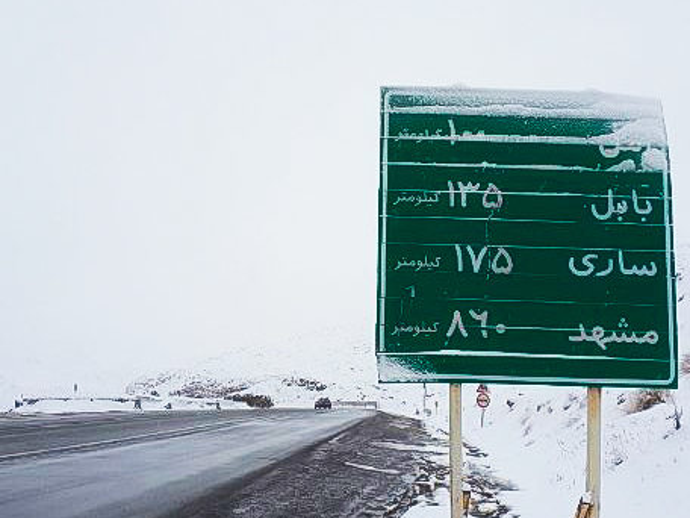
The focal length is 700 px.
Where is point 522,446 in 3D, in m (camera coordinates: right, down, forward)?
(4.11, 4.31, 15.93)

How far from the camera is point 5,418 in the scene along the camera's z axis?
2571 centimetres

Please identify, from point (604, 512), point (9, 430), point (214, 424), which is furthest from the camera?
point (214, 424)

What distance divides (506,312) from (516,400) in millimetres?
23659

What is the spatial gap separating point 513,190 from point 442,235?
22.7 inches

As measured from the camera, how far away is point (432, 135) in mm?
4770

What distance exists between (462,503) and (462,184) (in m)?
2.07

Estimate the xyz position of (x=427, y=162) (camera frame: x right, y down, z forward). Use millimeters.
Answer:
(555, -639, 4730)

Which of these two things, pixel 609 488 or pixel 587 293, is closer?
pixel 587 293

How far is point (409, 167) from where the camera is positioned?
4.73 meters

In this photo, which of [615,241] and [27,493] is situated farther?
[27,493]

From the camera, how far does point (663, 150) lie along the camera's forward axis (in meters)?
4.77

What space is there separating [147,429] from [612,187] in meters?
17.8

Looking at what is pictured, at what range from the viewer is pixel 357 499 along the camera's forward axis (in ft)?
27.6

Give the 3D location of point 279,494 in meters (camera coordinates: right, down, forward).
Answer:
(-0.80, 2.88, 8.50)

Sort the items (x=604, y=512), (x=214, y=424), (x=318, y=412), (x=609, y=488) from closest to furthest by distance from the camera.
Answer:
(x=604, y=512), (x=609, y=488), (x=214, y=424), (x=318, y=412)

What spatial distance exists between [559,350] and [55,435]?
1486 centimetres

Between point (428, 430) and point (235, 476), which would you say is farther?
point (428, 430)

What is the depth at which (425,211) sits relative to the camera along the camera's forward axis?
15.2 feet

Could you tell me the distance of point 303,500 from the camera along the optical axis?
8.14m

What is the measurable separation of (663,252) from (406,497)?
200 inches

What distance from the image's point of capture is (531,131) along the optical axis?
4.78 metres

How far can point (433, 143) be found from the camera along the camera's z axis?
476cm
